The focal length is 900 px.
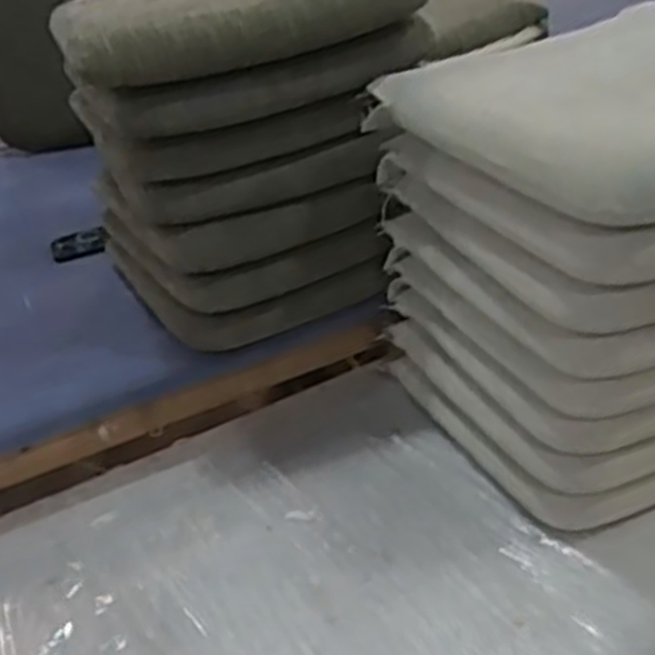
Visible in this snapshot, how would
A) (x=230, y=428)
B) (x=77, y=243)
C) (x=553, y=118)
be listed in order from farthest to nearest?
(x=77, y=243)
(x=230, y=428)
(x=553, y=118)

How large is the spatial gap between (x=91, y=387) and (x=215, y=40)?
20.05 inches

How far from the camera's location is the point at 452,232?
3.574 ft

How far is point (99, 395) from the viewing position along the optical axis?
127.6 centimetres

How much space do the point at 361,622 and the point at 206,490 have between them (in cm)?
31.6

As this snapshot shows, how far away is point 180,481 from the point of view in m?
1.282

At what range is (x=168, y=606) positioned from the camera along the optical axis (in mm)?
1086

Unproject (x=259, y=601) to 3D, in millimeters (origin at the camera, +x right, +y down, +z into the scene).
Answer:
(-84, 342, 1087)

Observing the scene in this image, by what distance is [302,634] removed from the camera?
105.0cm

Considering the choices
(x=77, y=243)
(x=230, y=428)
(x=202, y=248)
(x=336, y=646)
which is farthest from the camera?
(x=77, y=243)

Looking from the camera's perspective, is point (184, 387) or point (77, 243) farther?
point (77, 243)

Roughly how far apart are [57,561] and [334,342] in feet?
1.681

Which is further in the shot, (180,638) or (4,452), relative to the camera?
(4,452)

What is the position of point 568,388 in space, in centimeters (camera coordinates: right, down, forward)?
(26.9, 6.9, 99.9)

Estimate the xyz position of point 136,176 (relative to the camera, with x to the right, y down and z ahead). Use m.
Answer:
(-0.249, -0.193, 1.198)

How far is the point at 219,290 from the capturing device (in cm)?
125.6

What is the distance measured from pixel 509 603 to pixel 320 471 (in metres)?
0.334

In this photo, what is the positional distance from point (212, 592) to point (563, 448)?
468mm

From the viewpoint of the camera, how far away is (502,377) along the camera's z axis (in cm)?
110.4

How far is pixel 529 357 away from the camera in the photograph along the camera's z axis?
40.17 inches

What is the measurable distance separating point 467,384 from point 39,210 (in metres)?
0.968

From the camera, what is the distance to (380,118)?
1.123 meters

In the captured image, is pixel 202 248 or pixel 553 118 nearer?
pixel 553 118
